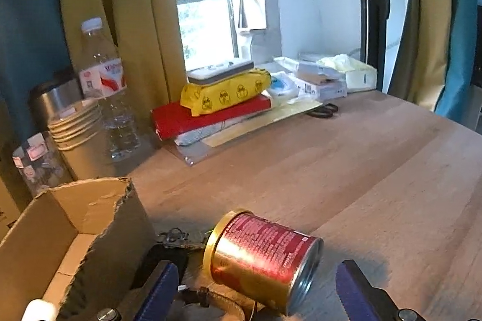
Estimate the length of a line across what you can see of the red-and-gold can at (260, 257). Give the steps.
Physical size ≈ 5.0 cm
Endpoints: (246, 296), (274, 222)
Size in the image = √((274 − 246)² + (296 − 222)²) = 79 px
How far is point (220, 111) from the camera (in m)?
0.37
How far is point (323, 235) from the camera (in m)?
0.22
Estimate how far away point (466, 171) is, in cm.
25.7
